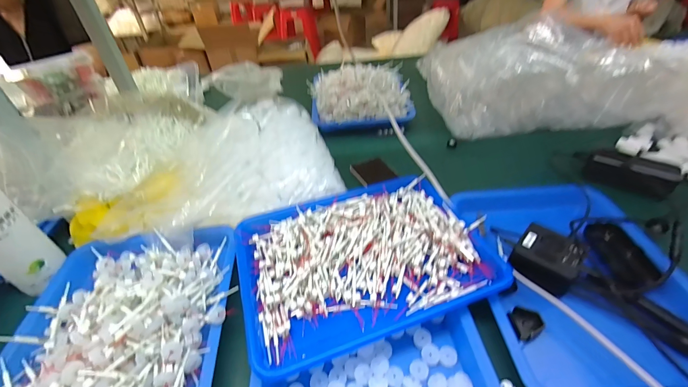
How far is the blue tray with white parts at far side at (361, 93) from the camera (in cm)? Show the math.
Edges: (312, 104), (410, 95)
Real size ~ 27.1 cm
Size in pixels = sqrt((410 - 312)**2 + (104 - 95)**2) = 98 px
Focal length ~ 320 px
Depth = focal length * real size / size in pixels = 320 * 27.1 / 98 = 88.5 cm
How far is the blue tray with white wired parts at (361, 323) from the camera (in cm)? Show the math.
Edges: (249, 365), (504, 260)
Real size ~ 39.6 cm
Size in pixels = sqrt((504 - 249)**2 + (365 - 260)**2) = 276 px
Depth = focal length * real size / size in pixels = 320 * 39.6 / 276 = 45.9 cm
